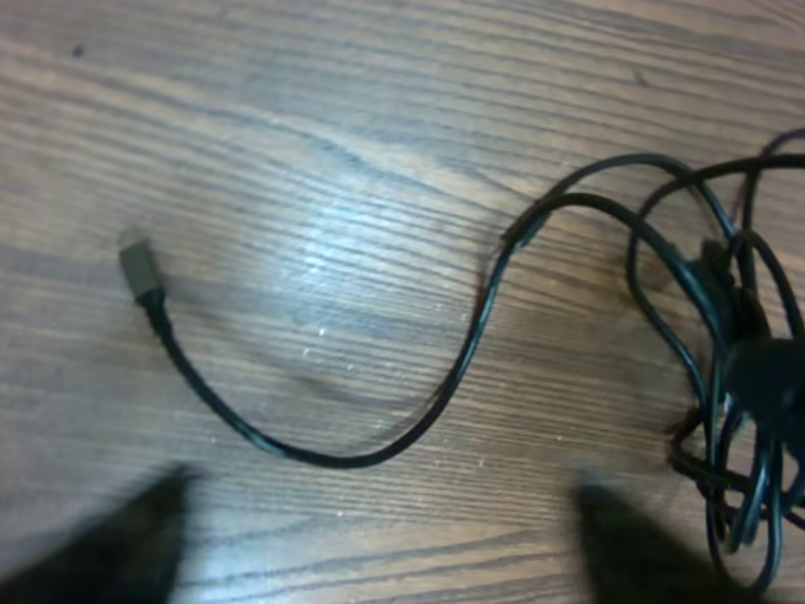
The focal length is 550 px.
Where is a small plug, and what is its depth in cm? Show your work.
Location: (135, 257)
Opposite edges: (128, 230), (149, 299)
Apparent size = √((149 − 128)² + (299 − 230)²) = 72 px
Physical size ≈ 2.9 cm
Distance = focal length × physical size / apparent size = 550 × 2.9 / 72 = 22.2 cm
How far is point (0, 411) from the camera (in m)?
0.199
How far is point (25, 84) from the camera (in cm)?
19.5
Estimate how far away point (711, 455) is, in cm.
27.8
